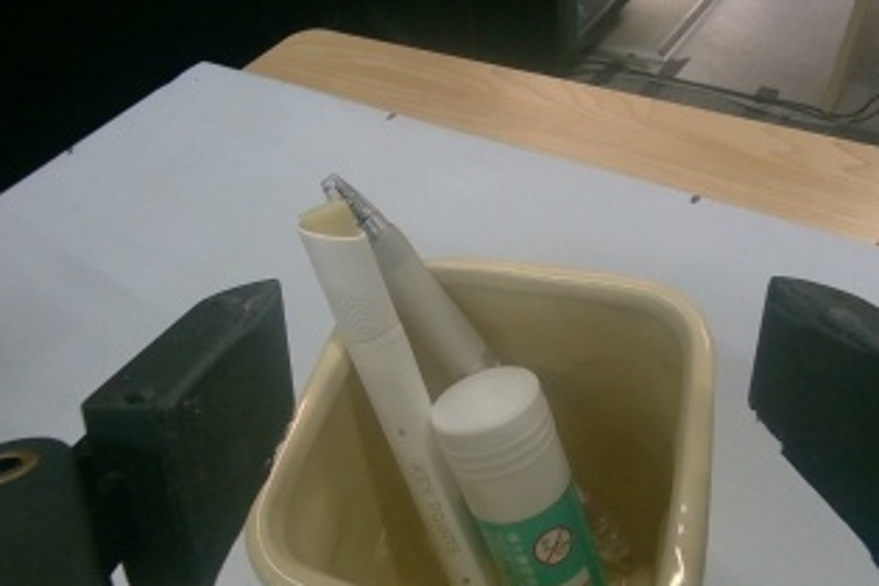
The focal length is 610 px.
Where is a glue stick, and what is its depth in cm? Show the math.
Position in the image: (489, 411)
Endpoints: (481, 529), (579, 495)
Span in the image = √((579 − 481)² + (529 − 495)²) = 104 px
Physical span ≈ 2.4 cm
Distance from the camera = focal length × physical span ÷ span in the image = 610 × 2.4 ÷ 104 = 14.1 cm
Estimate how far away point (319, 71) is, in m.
0.48
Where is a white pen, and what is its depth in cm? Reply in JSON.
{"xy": [369, 330], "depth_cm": 12.7}
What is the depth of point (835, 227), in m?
0.30
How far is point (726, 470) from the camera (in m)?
0.22
